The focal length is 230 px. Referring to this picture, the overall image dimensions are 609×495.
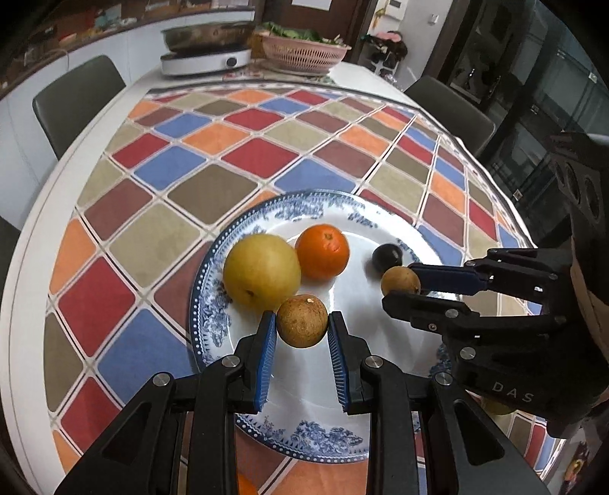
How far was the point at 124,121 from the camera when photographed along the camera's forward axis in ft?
0.86

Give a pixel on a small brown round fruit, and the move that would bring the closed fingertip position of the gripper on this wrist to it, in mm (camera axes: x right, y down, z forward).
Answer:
(302, 321), offset (0, -6, -26)

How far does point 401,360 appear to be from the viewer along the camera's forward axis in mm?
153

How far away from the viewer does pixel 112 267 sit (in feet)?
0.49

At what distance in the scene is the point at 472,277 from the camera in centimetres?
11.6

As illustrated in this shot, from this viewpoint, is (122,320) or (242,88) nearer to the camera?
(122,320)

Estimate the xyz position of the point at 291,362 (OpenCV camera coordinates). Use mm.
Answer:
(-7, 67, 141)

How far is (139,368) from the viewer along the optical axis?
0.390 feet

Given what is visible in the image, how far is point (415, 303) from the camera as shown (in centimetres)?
11.8

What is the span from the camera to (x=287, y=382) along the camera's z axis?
0.13 meters

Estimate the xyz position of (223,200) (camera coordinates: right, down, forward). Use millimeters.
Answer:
(-73, -54, 205)

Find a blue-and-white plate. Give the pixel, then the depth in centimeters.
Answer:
(244, 419), 10.9 centimeters

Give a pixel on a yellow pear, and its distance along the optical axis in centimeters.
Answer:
[261,272], 12.6 centimeters

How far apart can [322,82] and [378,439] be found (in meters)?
0.64

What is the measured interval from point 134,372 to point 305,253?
5.86 inches

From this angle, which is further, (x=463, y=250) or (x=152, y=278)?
(x=463, y=250)

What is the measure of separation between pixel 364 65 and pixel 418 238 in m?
2.14

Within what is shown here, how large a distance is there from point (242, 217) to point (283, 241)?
0.187 ft

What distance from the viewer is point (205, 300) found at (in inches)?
5.61

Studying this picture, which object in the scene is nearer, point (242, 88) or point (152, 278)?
point (152, 278)

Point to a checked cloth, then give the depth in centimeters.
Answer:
(213,160), 23.3 centimeters
